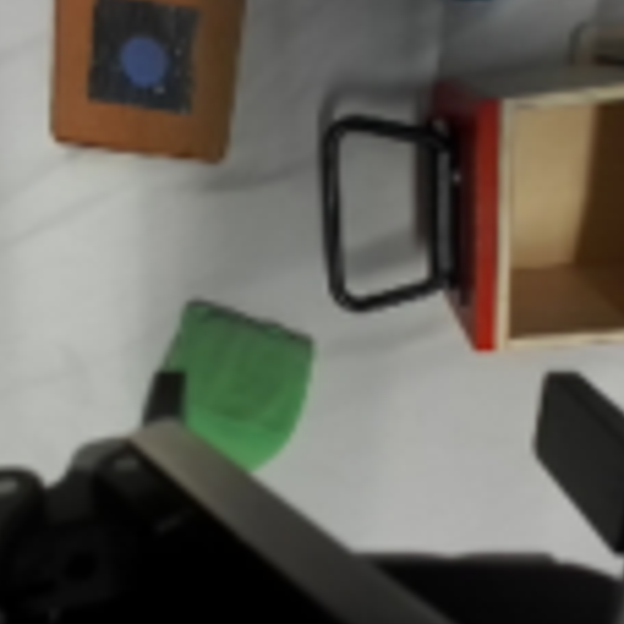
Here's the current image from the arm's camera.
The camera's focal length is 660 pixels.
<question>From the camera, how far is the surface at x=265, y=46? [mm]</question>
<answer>349</answer>
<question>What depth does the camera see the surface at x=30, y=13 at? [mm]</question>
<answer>329</answer>
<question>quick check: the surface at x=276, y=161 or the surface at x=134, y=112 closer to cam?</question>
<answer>surface at x=134, y=112</answer>
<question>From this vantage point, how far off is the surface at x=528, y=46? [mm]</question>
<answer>365</answer>
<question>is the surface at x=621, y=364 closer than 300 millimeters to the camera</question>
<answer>no</answer>
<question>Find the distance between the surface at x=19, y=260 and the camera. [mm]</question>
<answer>377</answer>
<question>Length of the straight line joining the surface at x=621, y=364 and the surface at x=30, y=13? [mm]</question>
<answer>408</answer>
